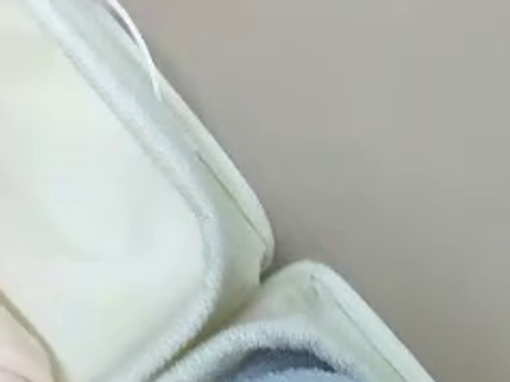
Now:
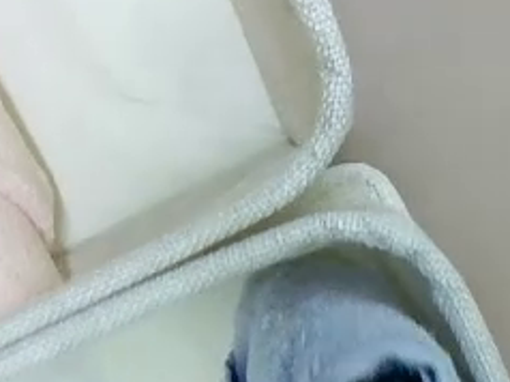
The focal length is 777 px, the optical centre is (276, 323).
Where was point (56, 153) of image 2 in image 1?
[40, 321]
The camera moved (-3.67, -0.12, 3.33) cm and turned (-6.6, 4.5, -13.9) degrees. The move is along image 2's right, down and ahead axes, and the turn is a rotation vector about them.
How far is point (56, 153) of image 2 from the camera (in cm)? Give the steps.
Same point in image 1: (40, 321)
Lens distortion: too large to triangulate
Estimated depth ≈ 28.2 cm
